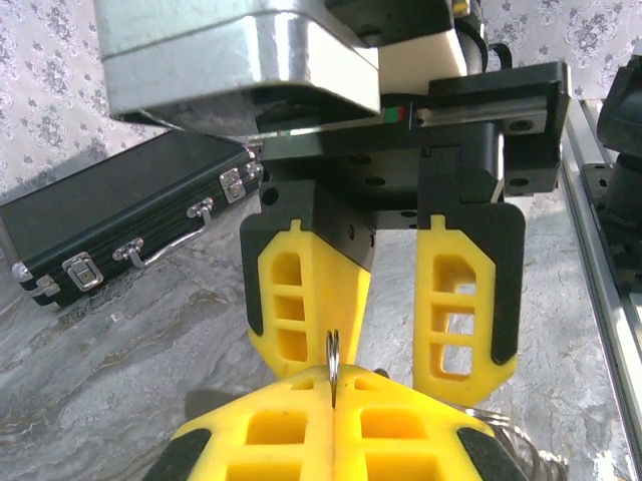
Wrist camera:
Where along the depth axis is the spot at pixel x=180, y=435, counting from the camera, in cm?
6.3 cm
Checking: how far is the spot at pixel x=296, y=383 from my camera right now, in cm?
8.1 cm
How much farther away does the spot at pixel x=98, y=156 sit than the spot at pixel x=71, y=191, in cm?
20.1 cm
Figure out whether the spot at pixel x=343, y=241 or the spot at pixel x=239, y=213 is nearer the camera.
the spot at pixel x=343, y=241
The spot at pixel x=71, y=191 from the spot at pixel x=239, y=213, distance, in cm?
21.5 cm
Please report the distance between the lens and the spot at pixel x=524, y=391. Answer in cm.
27.5 cm
